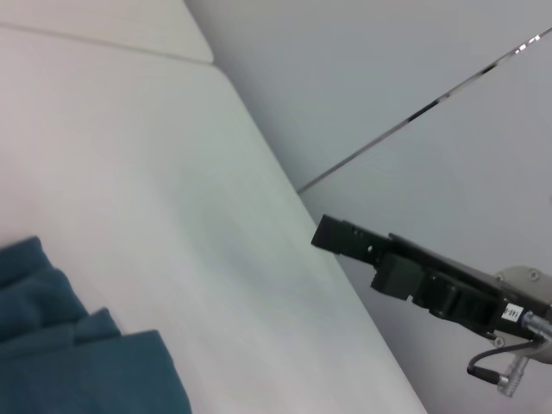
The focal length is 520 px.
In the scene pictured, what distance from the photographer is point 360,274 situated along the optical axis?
2.285 feet

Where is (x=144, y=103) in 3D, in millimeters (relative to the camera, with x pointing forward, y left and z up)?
(509, 121, 103)

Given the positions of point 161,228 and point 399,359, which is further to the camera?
point 399,359

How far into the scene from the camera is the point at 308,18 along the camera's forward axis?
67.1 cm

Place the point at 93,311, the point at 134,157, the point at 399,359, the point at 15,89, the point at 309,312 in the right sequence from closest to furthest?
1. the point at 93,311
2. the point at 15,89
3. the point at 134,157
4. the point at 309,312
5. the point at 399,359

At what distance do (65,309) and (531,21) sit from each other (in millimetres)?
541

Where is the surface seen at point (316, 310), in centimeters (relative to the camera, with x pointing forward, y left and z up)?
(56.7, -4.9, -10.8)

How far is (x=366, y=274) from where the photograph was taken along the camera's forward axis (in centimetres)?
69.2

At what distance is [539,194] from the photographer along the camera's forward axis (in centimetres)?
59.7

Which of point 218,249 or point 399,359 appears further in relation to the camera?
point 399,359

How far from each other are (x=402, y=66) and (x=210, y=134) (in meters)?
0.245

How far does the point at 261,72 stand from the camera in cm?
71.1

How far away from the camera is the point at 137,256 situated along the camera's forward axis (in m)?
0.391

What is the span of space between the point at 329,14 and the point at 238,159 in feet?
0.730

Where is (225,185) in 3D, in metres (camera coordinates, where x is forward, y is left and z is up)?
(0.550, 0.047, 0.026)

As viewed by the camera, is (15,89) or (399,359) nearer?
(15,89)

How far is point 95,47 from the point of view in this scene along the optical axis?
49.1 cm

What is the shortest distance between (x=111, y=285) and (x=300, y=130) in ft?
1.336

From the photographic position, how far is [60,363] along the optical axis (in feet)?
0.949

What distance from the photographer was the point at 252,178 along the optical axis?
60.8 centimetres

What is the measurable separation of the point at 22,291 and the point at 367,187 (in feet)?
1.544

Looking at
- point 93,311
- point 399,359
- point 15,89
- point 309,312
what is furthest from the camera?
point 399,359

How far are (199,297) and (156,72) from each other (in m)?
0.264
